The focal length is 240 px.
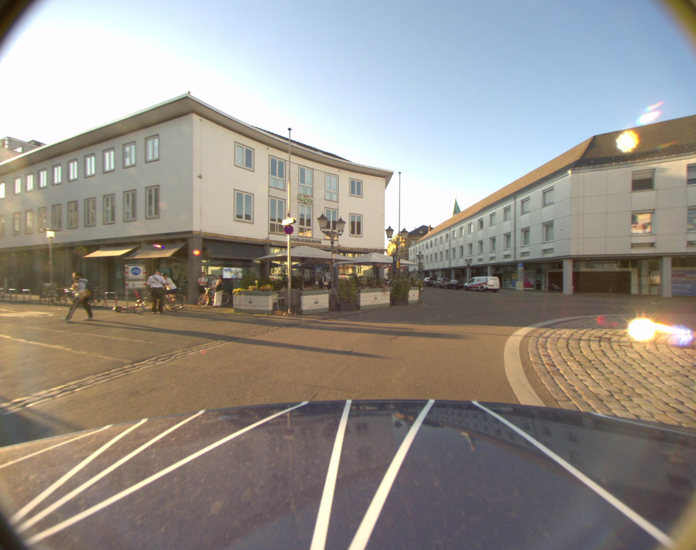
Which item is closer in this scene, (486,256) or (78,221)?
(78,221)

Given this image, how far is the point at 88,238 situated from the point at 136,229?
18.2ft

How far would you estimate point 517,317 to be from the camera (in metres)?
9.59

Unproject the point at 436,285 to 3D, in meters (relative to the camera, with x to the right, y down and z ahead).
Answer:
(14.24, 1.19, 39.99)

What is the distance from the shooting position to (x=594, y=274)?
24.6 metres

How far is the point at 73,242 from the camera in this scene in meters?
18.3

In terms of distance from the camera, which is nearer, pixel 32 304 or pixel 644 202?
pixel 32 304

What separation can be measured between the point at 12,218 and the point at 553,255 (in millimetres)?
50815

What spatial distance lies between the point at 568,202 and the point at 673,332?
71.3 feet

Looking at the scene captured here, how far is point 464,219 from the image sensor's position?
45.4 metres

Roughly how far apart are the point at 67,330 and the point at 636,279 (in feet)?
130

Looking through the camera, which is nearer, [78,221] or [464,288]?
[78,221]

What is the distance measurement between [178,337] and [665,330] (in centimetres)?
1366

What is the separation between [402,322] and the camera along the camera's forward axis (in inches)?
353

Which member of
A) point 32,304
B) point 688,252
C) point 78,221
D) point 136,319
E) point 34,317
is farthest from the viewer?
point 688,252

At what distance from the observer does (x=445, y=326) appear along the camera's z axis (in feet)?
26.3

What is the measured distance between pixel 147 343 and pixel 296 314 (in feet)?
18.4

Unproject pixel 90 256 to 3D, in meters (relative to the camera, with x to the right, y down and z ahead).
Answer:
(-17.22, -1.43, 16.26)

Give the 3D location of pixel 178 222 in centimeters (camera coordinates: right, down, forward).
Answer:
(-983, -318, 1410)

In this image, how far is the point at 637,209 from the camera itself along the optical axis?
69.1 feet

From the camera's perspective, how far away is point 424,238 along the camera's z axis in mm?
71658

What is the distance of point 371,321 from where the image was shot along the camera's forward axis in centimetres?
941

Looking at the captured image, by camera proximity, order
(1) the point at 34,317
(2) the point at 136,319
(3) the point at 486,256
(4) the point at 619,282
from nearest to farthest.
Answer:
(2) the point at 136,319
(1) the point at 34,317
(4) the point at 619,282
(3) the point at 486,256
